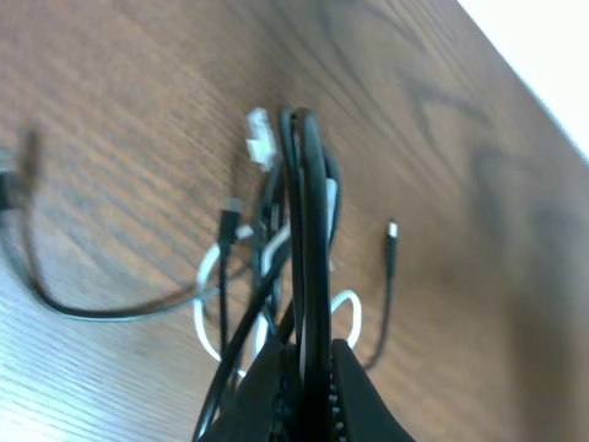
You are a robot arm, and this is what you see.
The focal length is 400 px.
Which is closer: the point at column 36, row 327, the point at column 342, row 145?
Pretty sure it's the point at column 36, row 327.

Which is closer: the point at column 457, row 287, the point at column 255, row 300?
Pretty sure it's the point at column 255, row 300.

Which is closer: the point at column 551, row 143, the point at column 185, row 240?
Pretty sure it's the point at column 185, row 240.

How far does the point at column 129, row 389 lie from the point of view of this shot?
About 25.8 cm.

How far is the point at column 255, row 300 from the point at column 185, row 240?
My estimate is 6.4 cm.

